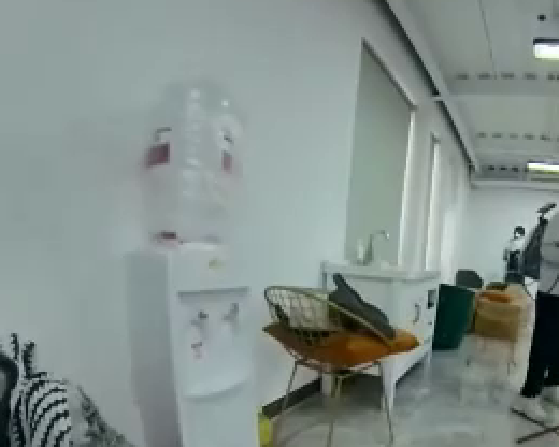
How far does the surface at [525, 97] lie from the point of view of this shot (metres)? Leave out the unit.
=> 3.14
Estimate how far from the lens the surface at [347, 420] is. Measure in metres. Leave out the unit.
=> 1.43
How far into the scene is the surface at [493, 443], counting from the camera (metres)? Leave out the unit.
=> 1.04
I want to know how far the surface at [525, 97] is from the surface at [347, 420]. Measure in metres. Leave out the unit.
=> 3.91
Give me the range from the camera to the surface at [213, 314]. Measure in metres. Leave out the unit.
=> 1.00
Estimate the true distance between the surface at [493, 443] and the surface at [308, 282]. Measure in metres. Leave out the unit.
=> 1.30
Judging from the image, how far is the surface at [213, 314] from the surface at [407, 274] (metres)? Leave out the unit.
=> 1.11
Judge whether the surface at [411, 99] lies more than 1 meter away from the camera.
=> yes
